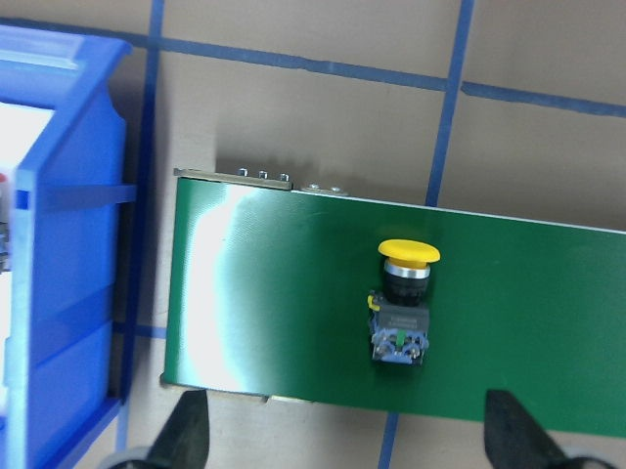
From the lens, pixel (463,382) is about 33 centimetres away.
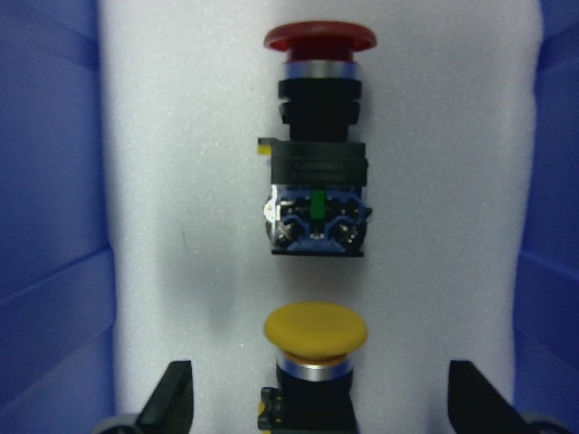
From the lens, pixel (54,177) is about 14 centimetres away.
